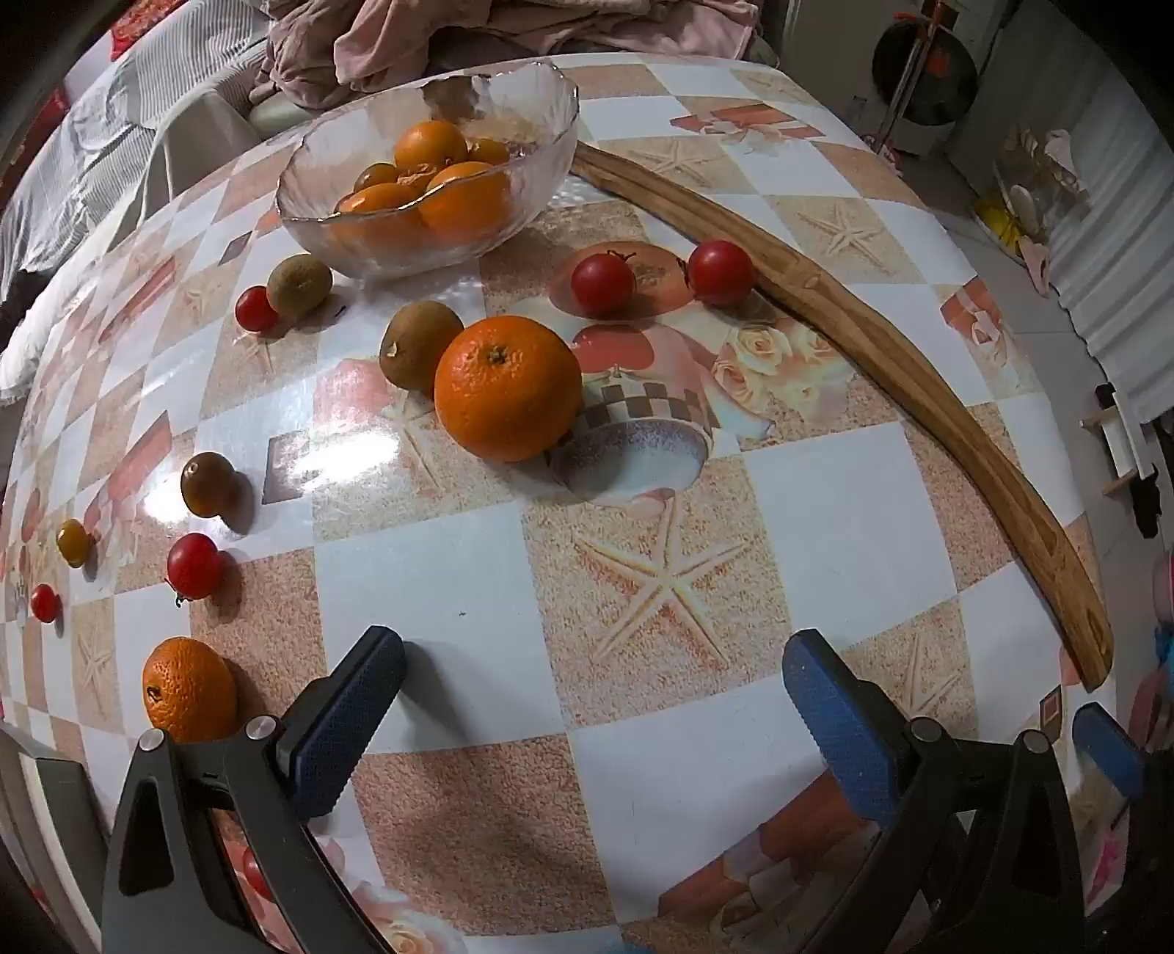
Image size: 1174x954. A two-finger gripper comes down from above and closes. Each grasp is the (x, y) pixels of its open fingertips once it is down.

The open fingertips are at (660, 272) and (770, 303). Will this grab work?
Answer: Yes

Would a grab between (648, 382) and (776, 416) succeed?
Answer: No

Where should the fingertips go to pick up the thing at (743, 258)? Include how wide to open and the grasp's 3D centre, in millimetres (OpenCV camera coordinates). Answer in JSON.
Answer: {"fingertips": [[705, 235], [726, 350]], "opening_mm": 58, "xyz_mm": [43, -75, 141]}

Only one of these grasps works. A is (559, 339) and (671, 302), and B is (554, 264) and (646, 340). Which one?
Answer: B

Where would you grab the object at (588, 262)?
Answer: [[559, 244], [655, 360]]

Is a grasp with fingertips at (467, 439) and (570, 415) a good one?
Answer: No

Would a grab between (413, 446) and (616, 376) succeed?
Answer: Yes

